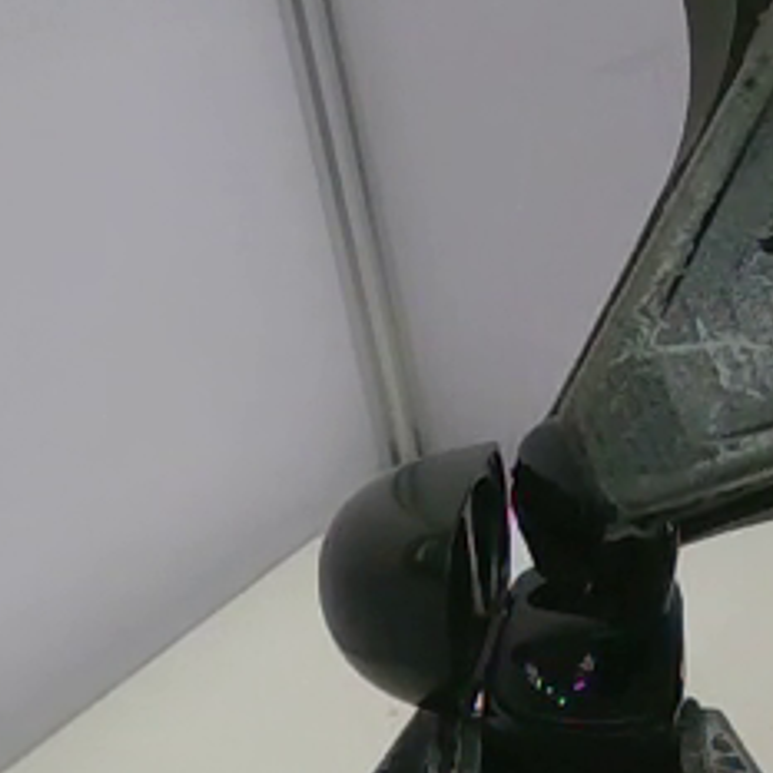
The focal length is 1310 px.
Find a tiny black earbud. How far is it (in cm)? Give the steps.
Position in the image: (419, 552)
Endpoints: (414, 462), (414, 701)
Size in the image = 701 − 462 = 239 px
True size ≈ 2.5 cm
Depth = focal length × true size ÷ size in the image = 1310 × 2.5 ÷ 239 = 13.7 cm
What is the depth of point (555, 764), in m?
0.130
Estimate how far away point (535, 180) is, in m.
0.886
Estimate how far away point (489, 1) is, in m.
0.842
